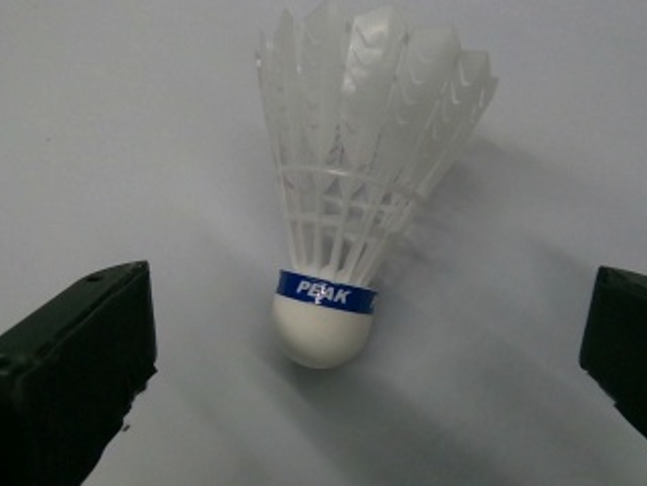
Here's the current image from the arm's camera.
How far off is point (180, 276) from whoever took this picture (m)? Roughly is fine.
0.14 m from the camera.
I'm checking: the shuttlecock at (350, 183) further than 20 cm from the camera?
No.
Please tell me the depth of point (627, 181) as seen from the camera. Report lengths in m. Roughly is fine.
I'd say 0.13 m.
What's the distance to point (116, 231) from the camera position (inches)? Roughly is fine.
Around 6 in.
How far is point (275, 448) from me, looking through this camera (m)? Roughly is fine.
It's roughly 0.12 m from the lens.
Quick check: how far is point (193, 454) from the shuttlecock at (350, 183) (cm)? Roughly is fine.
The distance is about 9 cm.
